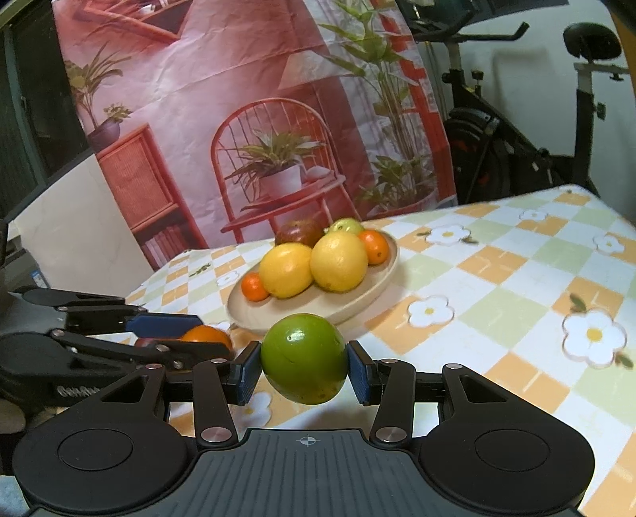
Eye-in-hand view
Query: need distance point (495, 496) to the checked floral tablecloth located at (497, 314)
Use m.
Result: Best guess: 0.195 meters.
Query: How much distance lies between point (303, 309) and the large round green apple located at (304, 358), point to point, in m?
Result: Approximately 0.179 meters.
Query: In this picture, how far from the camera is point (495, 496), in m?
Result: Depth: 0.033 meters.
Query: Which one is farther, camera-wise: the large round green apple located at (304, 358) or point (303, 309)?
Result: My answer is point (303, 309).
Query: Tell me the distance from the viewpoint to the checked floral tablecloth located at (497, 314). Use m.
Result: The depth is 0.191 meters.
